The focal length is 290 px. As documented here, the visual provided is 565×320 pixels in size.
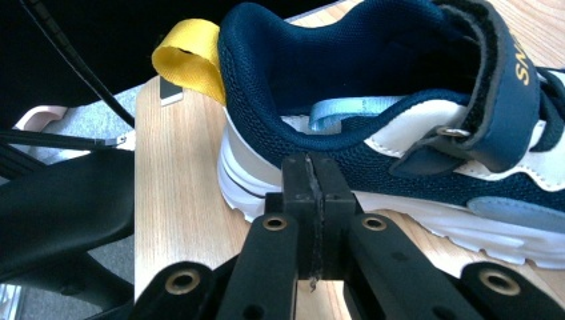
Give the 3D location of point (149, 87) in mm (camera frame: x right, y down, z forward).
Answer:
(-122, -67, 267)

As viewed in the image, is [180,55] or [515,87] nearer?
[515,87]

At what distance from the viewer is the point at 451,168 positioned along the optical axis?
0.319 feet

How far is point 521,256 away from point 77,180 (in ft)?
1.018

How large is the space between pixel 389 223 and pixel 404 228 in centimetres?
9.3

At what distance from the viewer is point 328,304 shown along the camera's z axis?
143 mm

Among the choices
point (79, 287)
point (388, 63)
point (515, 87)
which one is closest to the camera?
point (515, 87)

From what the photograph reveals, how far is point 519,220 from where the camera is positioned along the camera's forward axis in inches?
4.41

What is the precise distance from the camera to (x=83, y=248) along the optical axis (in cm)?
22.3

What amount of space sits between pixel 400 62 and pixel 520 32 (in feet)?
0.457

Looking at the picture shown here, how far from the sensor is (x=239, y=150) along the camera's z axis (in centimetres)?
13.1

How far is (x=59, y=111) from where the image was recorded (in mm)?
1343

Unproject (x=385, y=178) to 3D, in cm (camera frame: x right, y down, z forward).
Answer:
(3.8, 0.7, 10.6)

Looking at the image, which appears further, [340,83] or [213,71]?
[340,83]

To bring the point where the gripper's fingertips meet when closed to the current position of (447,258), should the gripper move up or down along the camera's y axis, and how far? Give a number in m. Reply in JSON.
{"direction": "down", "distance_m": 0.042}

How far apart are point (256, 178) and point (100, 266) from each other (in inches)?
13.35

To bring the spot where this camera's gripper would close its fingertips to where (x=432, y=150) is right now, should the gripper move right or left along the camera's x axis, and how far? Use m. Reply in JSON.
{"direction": "right", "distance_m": 0.038}

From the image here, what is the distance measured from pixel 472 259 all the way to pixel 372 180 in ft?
0.251

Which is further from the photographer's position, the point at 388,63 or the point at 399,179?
the point at 388,63

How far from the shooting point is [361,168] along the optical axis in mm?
104

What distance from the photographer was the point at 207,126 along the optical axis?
0.737 ft

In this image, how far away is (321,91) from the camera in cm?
14.7

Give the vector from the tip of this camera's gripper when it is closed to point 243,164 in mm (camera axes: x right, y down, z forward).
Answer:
(-27, -4, 22)

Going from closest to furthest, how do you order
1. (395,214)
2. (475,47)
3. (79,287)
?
(475,47), (395,214), (79,287)

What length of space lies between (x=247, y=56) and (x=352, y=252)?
74 millimetres

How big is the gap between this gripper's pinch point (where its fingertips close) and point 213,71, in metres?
0.055

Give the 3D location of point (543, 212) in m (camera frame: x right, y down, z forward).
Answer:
(0.095, 0.019, 0.105)
